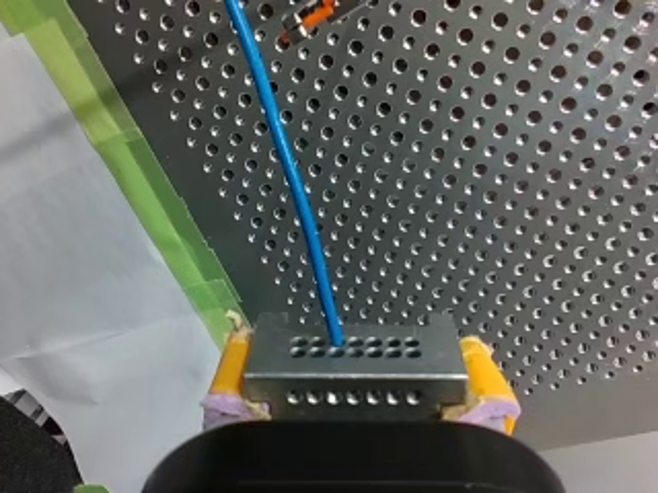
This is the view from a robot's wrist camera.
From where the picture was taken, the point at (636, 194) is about 14.9 in away.
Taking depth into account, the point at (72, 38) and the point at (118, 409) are 14.2 in apart.
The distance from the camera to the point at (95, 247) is 19.7 in.
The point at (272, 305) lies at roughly 19.1 in from the camera.
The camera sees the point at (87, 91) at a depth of 16.6 in.
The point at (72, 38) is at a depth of 15.9 in.
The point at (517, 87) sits 14.3 in from the camera.
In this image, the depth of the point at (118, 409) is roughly 24.1 in.
